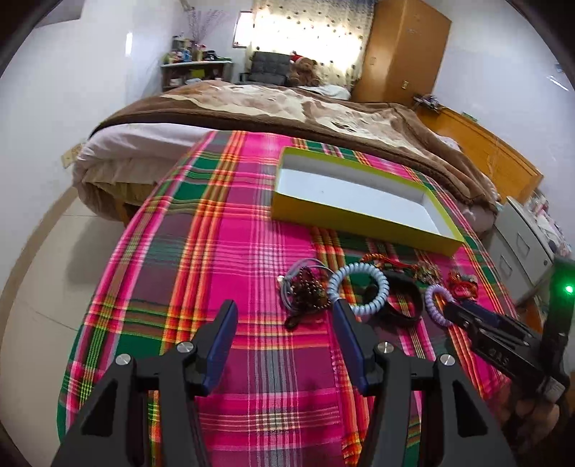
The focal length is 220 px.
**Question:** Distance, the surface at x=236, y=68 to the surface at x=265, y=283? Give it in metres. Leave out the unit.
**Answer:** 2.754

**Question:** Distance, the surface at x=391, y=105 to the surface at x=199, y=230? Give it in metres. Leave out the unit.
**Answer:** 2.086

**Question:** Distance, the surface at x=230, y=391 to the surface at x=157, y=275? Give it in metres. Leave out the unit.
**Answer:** 0.111

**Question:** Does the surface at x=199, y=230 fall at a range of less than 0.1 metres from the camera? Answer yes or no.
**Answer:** No.

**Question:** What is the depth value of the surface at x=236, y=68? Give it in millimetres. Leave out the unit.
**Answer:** 1884

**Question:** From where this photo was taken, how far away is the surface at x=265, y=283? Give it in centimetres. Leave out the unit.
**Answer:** 18.5

